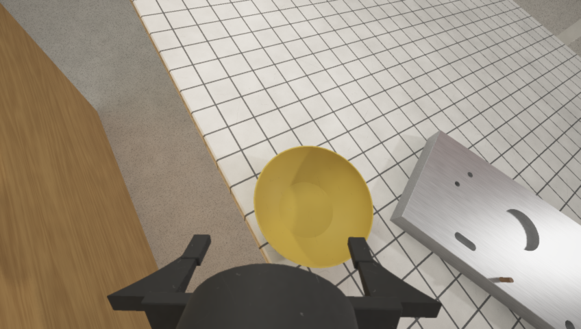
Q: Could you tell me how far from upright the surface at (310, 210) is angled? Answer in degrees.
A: 90
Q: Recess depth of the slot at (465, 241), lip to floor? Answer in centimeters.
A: 0.6
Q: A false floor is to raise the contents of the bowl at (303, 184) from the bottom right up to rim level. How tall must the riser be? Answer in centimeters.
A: 3.5
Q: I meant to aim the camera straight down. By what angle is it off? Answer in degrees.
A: 27
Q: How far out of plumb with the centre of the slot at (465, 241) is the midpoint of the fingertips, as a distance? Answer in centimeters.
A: 21.9
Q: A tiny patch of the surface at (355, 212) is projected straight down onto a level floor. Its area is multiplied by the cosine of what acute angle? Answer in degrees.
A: 50
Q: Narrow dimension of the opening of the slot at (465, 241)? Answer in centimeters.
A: 1.0
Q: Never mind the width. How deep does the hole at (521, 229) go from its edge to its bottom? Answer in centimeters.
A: 0.6
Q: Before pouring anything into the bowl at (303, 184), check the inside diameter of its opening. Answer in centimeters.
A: 11.7
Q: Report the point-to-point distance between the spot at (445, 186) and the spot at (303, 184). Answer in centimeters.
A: 17.4
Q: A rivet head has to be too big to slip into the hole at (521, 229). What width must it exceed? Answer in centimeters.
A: 4.9
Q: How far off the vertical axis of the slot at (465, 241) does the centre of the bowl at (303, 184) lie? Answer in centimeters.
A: 17.8
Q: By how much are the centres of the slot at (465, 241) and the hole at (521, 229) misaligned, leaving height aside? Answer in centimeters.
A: 8.7
